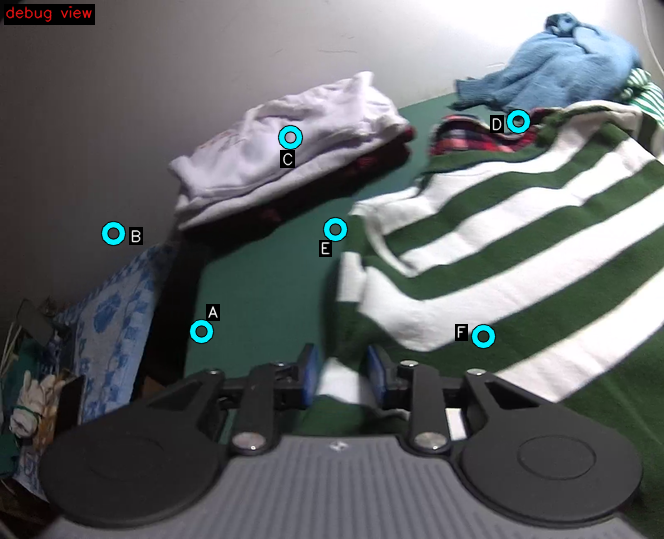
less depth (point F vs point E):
Point F.
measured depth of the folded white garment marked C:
308 mm.
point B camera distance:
485 mm.
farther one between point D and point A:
Point D.
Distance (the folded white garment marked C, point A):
219 mm.
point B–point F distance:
636 mm.
